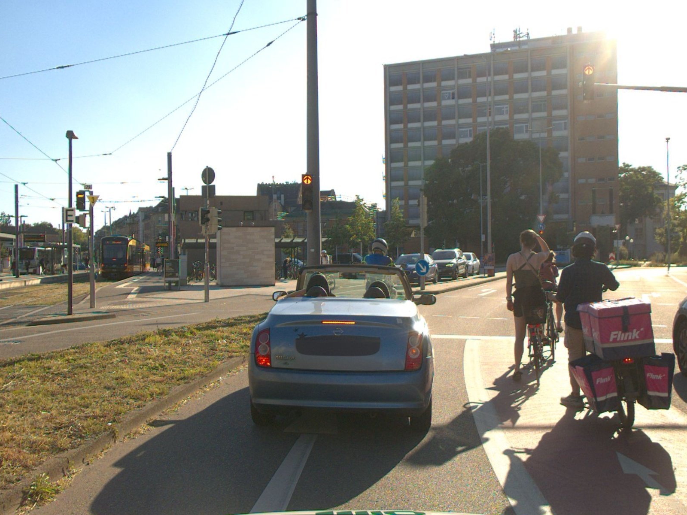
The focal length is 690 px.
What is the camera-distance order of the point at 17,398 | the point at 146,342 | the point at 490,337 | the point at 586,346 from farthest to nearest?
the point at 490,337 → the point at 146,342 → the point at 586,346 → the point at 17,398

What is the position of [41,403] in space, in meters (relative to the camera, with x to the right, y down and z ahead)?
(-2.87, 1.32, 6.55)

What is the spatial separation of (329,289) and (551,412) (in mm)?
2526

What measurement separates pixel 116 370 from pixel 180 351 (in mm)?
1604

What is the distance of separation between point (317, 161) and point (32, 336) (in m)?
7.21

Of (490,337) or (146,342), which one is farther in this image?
(490,337)

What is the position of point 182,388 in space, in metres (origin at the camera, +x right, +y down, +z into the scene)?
(-1.71, 1.32, 7.34)

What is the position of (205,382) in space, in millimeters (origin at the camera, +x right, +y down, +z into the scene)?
(-1575, 1356, 7873)

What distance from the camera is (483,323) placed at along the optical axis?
15568mm

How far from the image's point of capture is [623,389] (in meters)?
6.08

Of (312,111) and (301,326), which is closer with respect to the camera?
(301,326)

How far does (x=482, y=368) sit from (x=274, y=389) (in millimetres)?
4481

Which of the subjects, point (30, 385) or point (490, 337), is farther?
point (490, 337)

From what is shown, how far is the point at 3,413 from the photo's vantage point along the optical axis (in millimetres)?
6192

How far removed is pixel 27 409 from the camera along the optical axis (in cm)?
637

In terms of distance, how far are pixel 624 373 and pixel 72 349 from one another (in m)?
7.82

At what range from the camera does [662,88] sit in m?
17.1

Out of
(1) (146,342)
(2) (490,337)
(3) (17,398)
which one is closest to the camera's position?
(3) (17,398)

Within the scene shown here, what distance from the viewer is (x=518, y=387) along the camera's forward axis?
27.5 feet

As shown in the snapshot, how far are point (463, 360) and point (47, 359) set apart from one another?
5798 millimetres

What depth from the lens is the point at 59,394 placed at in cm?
692

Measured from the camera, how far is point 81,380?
7.62 meters

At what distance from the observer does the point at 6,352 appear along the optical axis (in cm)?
1149
